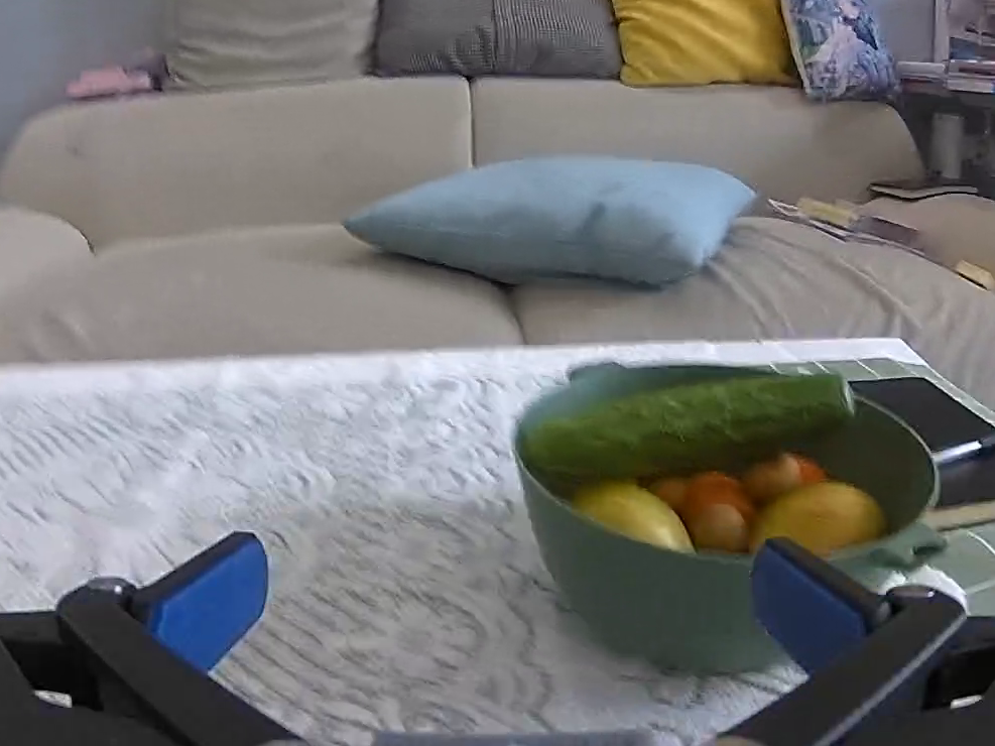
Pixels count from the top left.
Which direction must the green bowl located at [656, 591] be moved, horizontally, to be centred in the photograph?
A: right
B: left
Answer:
B
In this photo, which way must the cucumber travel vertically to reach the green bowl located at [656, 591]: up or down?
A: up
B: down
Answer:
B
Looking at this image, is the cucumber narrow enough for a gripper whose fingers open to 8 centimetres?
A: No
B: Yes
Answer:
B
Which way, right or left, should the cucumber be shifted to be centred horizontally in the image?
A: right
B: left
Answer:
B
